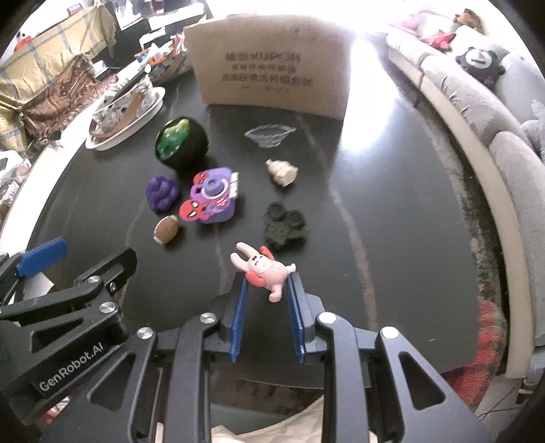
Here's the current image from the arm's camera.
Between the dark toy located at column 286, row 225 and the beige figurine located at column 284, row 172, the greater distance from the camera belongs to the beige figurine.
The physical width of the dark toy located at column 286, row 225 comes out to 1.2 in.
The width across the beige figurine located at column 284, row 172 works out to 0.9 in.
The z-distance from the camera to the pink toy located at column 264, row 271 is 4.5 in.
